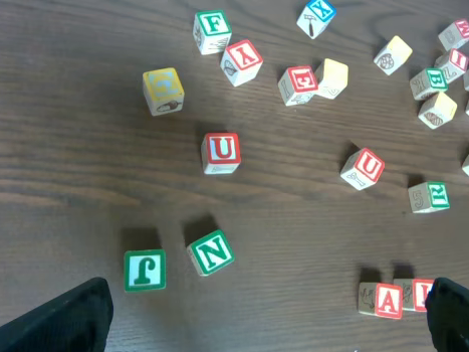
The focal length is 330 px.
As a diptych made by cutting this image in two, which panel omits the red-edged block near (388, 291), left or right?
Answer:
left
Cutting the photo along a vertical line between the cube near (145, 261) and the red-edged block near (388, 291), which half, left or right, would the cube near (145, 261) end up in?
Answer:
left
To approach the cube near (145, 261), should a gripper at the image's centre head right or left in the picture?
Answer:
left
